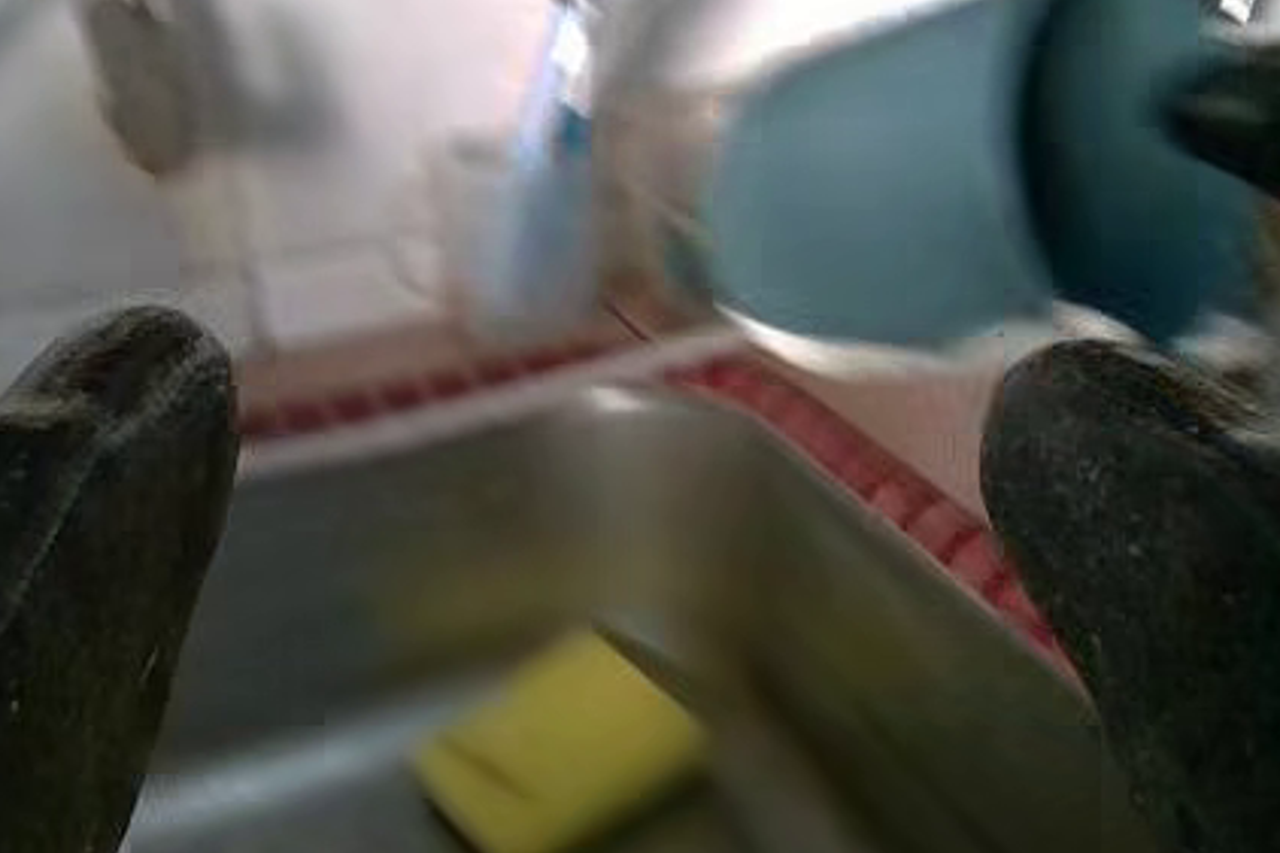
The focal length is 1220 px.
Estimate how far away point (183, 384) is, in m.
0.09
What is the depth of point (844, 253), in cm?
26.8
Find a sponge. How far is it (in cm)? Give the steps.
Pixel: (583, 742)
Edges: (460, 834), (653, 686)
Size in the image = √((653 − 460)² + (834 − 686)²) = 243 px
Physical size ≈ 9.4 cm
Distance from the camera = focal length × physical size / size in the image = 1220 × 9.4 / 243 = 47.2 cm
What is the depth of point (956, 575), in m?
0.35
